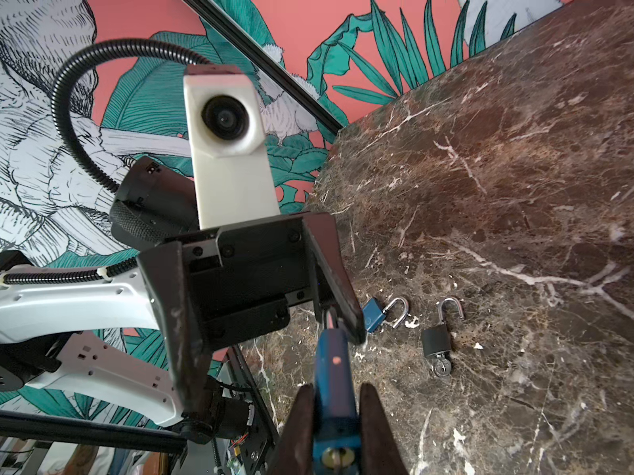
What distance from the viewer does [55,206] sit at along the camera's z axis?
635 mm

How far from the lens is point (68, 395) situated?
25.99 inches

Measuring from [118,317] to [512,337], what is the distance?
0.381 m

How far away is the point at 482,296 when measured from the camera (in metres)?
0.272

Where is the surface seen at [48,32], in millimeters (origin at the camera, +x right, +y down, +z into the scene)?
(-565, -407, 619)

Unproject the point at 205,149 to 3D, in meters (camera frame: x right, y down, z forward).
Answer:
(-0.057, -0.042, 0.143)

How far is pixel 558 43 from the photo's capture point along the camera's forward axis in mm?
337

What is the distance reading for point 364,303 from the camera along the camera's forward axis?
0.418 metres

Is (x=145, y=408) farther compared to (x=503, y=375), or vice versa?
(x=145, y=408)

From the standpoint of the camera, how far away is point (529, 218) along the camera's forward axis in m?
0.267

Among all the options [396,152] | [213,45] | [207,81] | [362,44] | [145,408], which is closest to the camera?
[207,81]

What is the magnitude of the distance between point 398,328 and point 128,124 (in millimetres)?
757

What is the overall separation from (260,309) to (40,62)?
803 mm

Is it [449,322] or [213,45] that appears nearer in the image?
[449,322]

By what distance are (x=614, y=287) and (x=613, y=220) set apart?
5.7 centimetres

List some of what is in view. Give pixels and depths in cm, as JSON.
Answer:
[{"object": "brass keyhole", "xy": [338, 456], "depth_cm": 6.0}, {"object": "open blue padlock", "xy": [376, 315], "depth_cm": 36.8}, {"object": "open black padlock", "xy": [436, 343], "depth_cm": 27.6}]

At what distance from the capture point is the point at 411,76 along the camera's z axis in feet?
2.027

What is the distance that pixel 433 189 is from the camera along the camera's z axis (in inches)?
15.94
